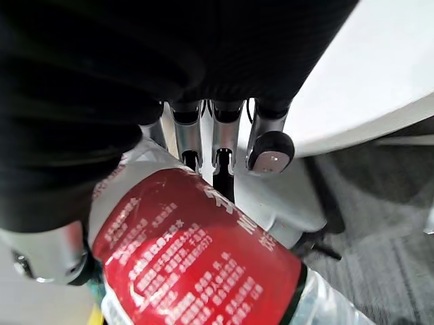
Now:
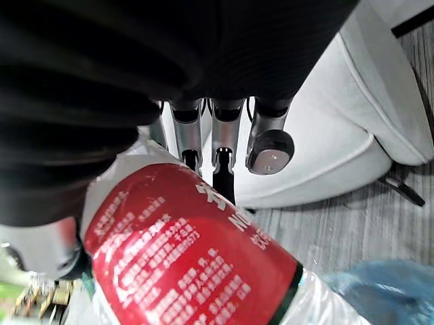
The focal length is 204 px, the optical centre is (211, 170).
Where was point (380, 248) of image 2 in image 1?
hidden
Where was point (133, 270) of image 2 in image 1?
moved
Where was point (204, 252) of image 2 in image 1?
moved
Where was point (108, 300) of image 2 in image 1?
moved
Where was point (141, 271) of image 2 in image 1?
moved
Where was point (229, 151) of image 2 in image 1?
on the gripper
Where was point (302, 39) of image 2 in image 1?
on the gripper
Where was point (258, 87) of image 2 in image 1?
on the gripper
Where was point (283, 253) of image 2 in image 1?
on the gripper
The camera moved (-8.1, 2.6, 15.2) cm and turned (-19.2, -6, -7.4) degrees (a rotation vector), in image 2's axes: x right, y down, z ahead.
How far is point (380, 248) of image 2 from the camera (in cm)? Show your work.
Same point in image 1: hidden, so can't triangulate
Estimated depth ≈ 52.3 cm
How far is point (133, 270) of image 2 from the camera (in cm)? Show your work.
Same point in image 1: it moved, so can't triangulate
Estimated depth ≈ 6.3 cm
